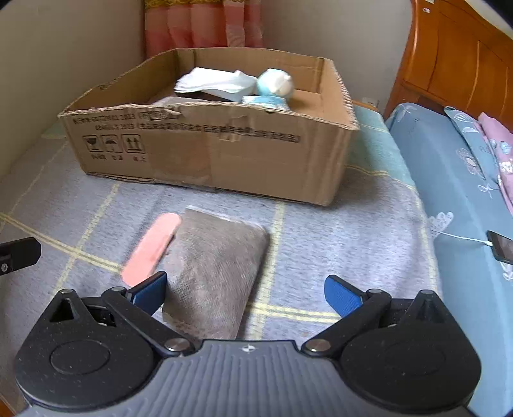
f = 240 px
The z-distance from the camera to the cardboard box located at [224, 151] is 6.3 inches.
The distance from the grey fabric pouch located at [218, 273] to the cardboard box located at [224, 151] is 3.2 inches.
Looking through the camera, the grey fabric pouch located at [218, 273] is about 5.7 inches away.
